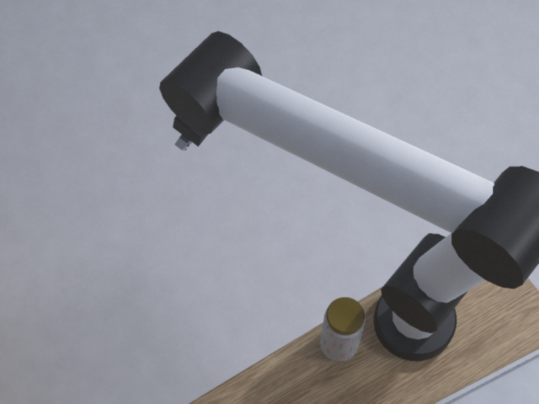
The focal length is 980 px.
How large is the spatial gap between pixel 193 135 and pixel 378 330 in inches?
18.18

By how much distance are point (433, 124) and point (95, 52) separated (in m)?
1.015

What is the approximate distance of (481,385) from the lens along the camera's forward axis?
5.501 feet

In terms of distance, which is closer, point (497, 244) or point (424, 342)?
point (497, 244)

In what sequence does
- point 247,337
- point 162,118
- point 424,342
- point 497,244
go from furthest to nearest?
point 162,118 > point 247,337 > point 424,342 > point 497,244

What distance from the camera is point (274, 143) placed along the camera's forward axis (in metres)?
1.424

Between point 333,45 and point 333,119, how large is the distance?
1.605 metres

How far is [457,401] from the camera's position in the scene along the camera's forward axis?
5.459ft

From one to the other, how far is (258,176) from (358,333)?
47.08 inches

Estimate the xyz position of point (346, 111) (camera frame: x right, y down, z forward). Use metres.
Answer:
(0.222, -0.261, 2.826)

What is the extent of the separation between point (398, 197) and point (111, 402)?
1.367m

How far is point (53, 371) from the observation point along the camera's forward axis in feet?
8.132

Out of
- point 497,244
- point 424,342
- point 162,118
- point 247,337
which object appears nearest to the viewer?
point 497,244

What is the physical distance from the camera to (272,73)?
2882mm

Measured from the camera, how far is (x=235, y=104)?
1.432 meters

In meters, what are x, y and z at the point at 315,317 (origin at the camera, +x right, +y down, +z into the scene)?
(0.119, 0.301, 2.547)

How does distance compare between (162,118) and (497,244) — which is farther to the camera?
(162,118)

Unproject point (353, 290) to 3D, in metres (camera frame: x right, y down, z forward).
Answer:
(0.220, 0.234, 2.581)

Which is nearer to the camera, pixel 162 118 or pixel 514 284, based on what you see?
pixel 514 284

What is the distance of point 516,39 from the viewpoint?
2943 mm

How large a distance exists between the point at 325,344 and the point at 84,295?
1084 mm

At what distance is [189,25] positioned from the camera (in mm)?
2957

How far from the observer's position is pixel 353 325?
5.143 feet
